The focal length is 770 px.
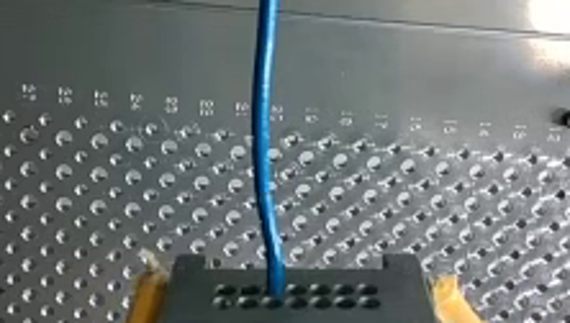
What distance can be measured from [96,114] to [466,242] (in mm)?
230

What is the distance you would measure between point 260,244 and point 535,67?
188mm

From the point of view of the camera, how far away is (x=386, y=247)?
1.524 ft

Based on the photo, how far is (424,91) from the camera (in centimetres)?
43.9

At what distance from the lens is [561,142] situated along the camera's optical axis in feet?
1.467

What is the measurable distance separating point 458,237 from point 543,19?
0.133 meters

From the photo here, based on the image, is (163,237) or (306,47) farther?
(163,237)

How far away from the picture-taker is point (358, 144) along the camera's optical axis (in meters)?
0.449

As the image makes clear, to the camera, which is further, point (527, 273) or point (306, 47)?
point (527, 273)

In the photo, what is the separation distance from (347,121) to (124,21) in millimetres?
136

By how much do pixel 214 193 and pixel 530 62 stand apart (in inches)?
7.63

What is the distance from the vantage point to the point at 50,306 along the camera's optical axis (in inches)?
18.59

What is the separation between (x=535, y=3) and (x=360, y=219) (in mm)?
154

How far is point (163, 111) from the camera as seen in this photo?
0.440 metres

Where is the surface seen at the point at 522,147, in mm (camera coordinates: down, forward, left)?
(-8, 448, -137)

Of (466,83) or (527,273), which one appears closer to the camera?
(466,83)

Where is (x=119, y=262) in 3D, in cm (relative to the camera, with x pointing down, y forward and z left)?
(6.1, 46.5, 10.0)

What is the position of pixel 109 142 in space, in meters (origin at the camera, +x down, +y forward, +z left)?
(-0.011, 0.445, 0.101)

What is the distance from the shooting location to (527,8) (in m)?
0.427

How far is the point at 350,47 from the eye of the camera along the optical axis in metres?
0.431

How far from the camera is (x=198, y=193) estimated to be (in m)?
0.454
